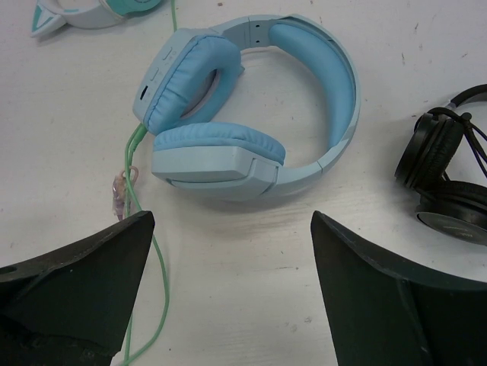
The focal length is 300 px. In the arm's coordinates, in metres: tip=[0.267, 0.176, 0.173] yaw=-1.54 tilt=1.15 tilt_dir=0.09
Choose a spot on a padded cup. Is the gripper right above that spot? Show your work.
Padded cup: pixel (211, 133)
Where the gripper would land: (259, 244)
Gap right in the image ≈ -0.028 m
Gap up in the image ≈ 0.078 m
Image right, in the arm's axes = (cos(yaw), sin(yaw)) = (cos(-1.54), sin(-1.54)) = (0.031, -1.000)
Image up, in the arm's axes = (-sin(yaw), cos(yaw)) = (1.000, 0.031)
Move = gap right × image right + gap up × image up = -0.028 × (0.031, -1.000) + 0.078 × (1.000, 0.031) = (0.077, 0.030) m
New position = tip + move = (0.267, 0.176) + (0.077, 0.030) = (0.344, 0.206) m
Distance to move = √(0.077² + 0.030²) = 0.083 m
Lined up (within 0.02 m)? 0.083 ≥ 0.02, so no
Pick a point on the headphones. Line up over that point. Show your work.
Headphones: pixel (229, 162)
Where the gripper would land: (259, 244)
Gap right in the image ≈ -0.013 m
Gap up in the image ≈ 0.054 m
Image right, in the arm's axes = (cos(yaw), sin(yaw)) = (cos(-1.54), sin(-1.54)) = (0.031, -1.000)
Image up, in the arm's axes = (-sin(yaw), cos(yaw)) = (1.000, 0.031)
Move = gap right × image right + gap up × image up = -0.013 × (0.031, -1.000) + 0.054 × (1.000, 0.031) = (0.054, 0.015) m
New position = tip + move = (0.267, 0.176) + (0.054, 0.015) = (0.321, 0.191) m
Distance to move = √(0.054² + 0.015²) = 0.056 m
Lined up before moving (within 0.02 m)? 0.056 ≥ 0.02, so no
